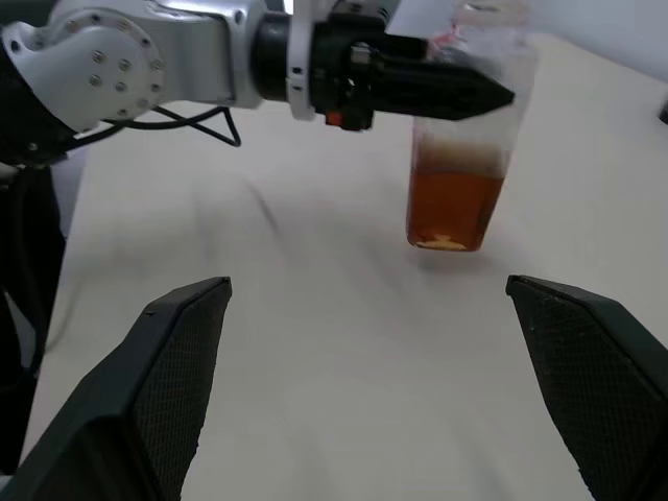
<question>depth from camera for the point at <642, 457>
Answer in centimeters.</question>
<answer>6.1 centimeters</answer>
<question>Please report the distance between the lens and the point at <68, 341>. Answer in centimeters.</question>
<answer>26.5 centimeters</answer>
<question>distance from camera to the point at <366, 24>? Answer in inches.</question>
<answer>8.7 inches</answer>
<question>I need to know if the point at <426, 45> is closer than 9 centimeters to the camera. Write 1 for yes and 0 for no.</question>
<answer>0</answer>
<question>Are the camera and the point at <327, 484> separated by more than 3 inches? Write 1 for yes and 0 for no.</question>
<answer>1</answer>
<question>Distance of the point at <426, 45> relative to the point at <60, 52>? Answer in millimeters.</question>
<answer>197 millimeters</answer>
